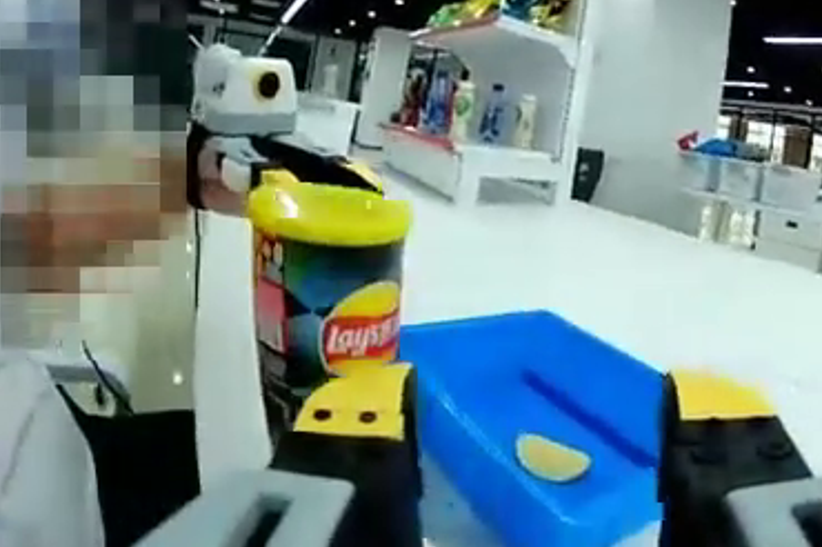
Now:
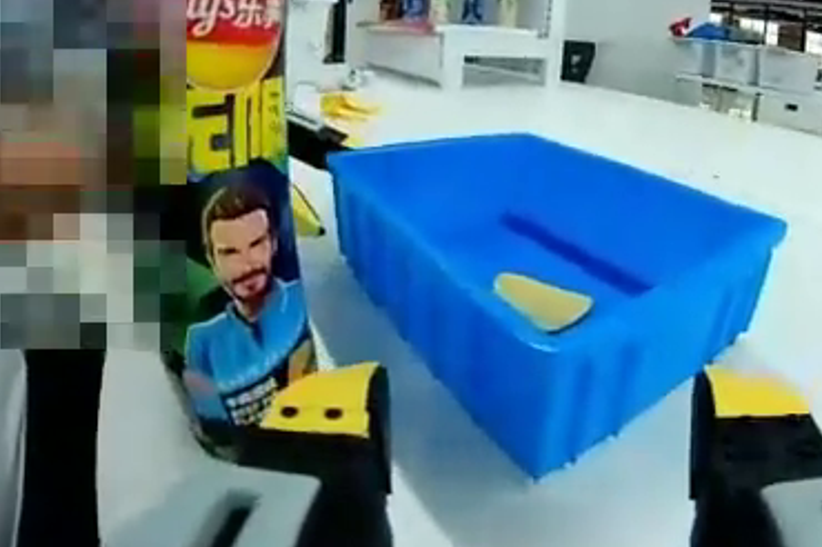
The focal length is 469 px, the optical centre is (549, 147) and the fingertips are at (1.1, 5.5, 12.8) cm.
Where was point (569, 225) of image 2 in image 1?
[574, 387]
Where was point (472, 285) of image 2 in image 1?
[494, 447]
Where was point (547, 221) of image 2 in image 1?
[555, 379]
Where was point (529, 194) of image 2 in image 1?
[543, 357]
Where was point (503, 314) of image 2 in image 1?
[521, 476]
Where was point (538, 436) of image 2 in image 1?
out of view
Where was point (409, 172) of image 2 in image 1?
[445, 343]
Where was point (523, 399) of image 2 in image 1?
[537, 534]
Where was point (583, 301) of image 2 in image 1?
[583, 459]
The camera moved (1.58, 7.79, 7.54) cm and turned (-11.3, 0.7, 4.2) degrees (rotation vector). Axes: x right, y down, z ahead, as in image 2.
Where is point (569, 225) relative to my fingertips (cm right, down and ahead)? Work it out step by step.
Match in image 1: (574, 387)
Lens distortion: too large to triangulate
Estimated depth: about 33.7 cm
Right of the camera = (x - centre x) * depth / focal length = (569 - 549) * 33.7 / 469 = 1.4 cm
Down from the camera = (y - centre y) * depth / focal length = (225 - 147) * 33.7 / 469 = 5.6 cm
From the fingertips = (right, down, depth) - fingertips = (1.4, 5.6, 33.7) - (1.1, 5.5, 12.8) = (0.3, 0.1, 20.9) cm
Between the fingers? no
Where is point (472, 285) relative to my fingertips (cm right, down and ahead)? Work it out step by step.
Match in image 1: (494, 447)
Lens distortion: too large to triangulate
Estimated depth: about 15.1 cm
Right of the camera: about -2.6 cm
Down from the camera: about 4.6 cm
From the fingertips = (right, down, depth) - fingertips = (-2.6, 4.6, 15.1) - (1.1, 5.5, 12.8) = (-3.7, -0.9, 2.3) cm
Between the fingers? no
